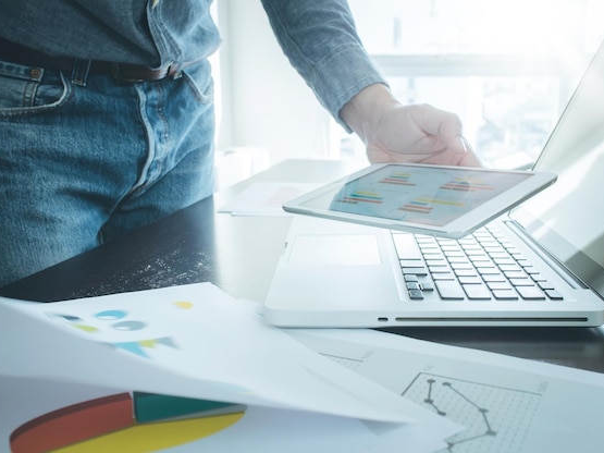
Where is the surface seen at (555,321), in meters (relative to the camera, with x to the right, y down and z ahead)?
(0.18, 0.07, 0.42)

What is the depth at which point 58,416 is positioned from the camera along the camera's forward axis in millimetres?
312

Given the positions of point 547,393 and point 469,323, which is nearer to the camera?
point 547,393

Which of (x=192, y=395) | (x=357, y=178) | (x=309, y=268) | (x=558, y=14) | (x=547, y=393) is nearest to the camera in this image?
(x=192, y=395)

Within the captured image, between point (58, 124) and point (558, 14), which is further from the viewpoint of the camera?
point (558, 14)

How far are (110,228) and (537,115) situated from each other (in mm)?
2534

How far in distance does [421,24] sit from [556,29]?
613mm

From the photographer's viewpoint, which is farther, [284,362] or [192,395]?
[284,362]

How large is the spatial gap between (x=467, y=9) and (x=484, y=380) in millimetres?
2734

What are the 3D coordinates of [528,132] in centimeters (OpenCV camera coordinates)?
(112, -47, 292)

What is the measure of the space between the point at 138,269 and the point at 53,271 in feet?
0.27

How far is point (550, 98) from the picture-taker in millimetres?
2818

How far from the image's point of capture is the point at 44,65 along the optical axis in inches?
26.6

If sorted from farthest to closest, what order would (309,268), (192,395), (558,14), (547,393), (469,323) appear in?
(558,14) → (309,268) → (469,323) → (547,393) → (192,395)

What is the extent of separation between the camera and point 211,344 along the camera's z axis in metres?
0.36

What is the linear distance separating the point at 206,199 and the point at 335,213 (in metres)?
0.45

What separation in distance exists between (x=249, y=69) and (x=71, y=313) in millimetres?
2840

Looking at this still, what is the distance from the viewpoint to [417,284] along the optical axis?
48cm

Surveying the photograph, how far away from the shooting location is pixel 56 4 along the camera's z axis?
2.17 feet

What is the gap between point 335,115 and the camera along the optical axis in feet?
2.98

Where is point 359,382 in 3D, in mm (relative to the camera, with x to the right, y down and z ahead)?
(34, 91, 345)

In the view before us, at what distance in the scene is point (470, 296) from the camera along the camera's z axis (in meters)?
0.45

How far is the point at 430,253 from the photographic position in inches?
22.5
